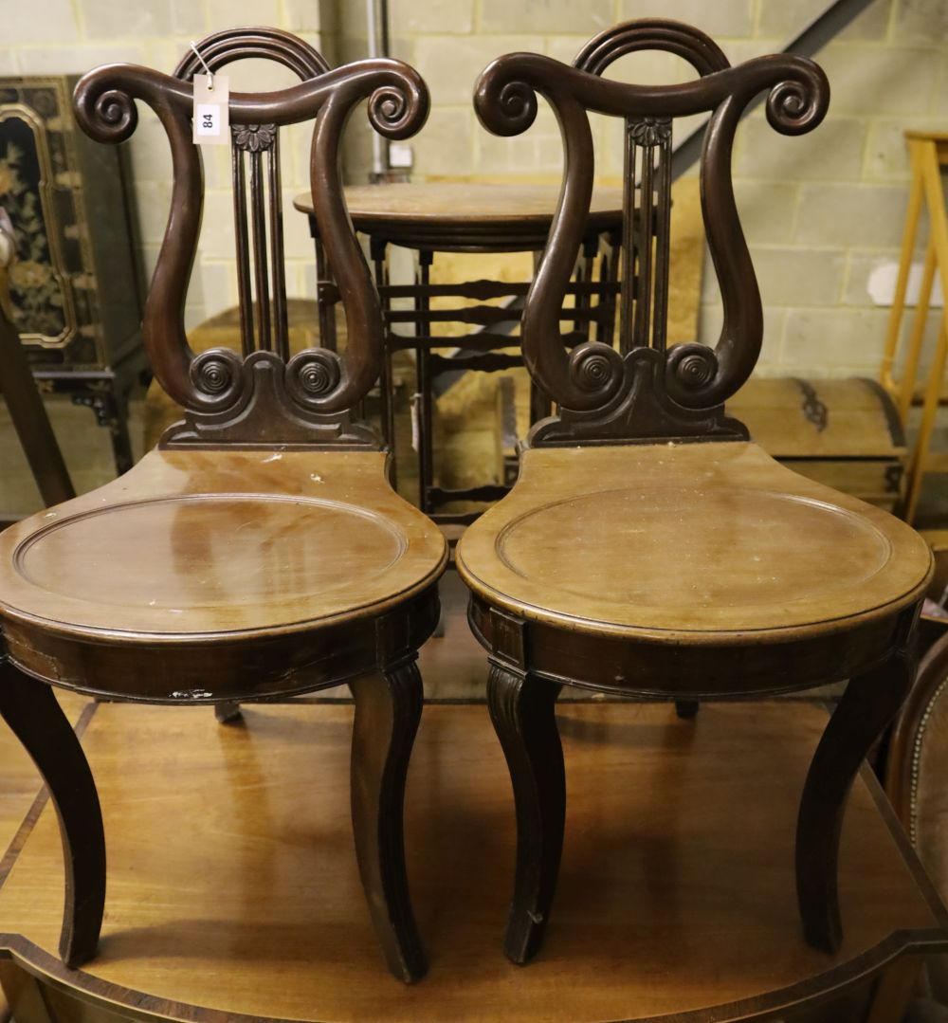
Prompt: Report the depth value at the white auction lot tag. Use cm.
Response: 160cm, roughly.

Prompt: Depth to the surface at (256, 115), please. Use cm.
Response: Around 162cm.

Prompt: What's the range from the camera to the round wooden seat located at (690, 545) (cm)?
Response: Roughly 142cm.

Prompt: Judge whether the table top located at (465, 211) lies more than 400cm away from the camera.
Response: No.

